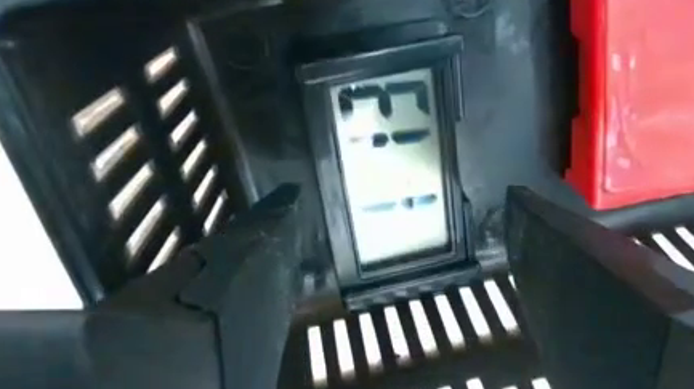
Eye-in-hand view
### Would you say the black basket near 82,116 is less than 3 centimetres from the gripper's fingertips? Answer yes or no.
No

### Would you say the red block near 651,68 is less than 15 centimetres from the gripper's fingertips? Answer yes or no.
Yes

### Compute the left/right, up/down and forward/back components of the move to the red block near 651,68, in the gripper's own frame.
5.4 centimetres right, 2.7 centimetres up and 1.4 centimetres forward

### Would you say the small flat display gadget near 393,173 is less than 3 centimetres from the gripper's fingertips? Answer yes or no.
Yes

